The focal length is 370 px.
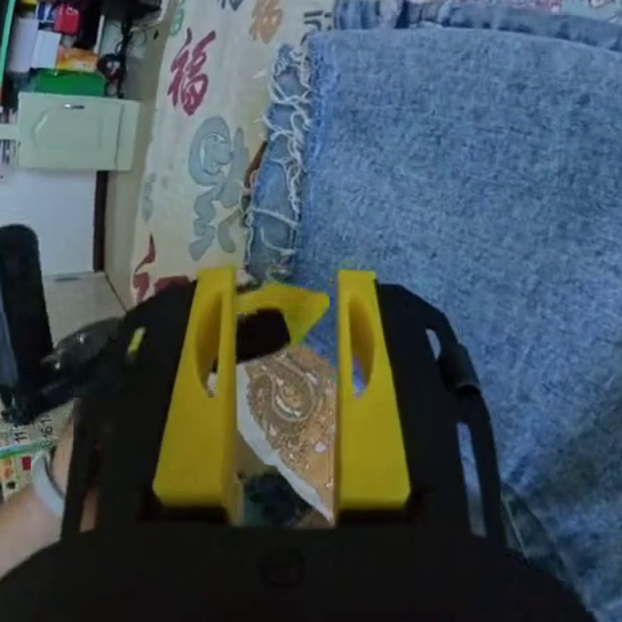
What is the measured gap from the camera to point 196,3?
1.234 feet

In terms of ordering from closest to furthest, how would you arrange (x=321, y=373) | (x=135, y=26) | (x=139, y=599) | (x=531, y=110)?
(x=139, y=599)
(x=531, y=110)
(x=321, y=373)
(x=135, y=26)

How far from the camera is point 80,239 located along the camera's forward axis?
96.26 inches

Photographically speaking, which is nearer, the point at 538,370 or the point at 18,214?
the point at 538,370

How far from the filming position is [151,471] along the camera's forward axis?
64 mm

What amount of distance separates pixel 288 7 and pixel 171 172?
275 mm

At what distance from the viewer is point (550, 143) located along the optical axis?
0.144 metres

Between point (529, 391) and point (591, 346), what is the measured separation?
0.134ft

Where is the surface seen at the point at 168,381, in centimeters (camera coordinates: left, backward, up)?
(3.1, -7.9, -1.6)

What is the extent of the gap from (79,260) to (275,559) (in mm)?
3074

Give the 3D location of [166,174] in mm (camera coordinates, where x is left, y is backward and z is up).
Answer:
(199, -469, 186)

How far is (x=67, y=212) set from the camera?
7.360ft

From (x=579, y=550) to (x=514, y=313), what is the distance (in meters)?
0.146

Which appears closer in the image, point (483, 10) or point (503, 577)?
point (503, 577)

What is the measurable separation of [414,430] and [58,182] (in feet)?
9.058

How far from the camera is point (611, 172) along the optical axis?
127 millimetres

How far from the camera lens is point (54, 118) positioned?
1440mm

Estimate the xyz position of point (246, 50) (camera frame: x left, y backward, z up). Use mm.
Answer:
(63, -314, 259)

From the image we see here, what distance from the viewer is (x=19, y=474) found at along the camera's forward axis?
1.157 meters

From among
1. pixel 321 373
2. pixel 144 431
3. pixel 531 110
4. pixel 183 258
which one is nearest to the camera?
pixel 144 431

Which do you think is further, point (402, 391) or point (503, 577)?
point (402, 391)

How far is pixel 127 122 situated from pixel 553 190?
2177 mm

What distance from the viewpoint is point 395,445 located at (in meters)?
0.071
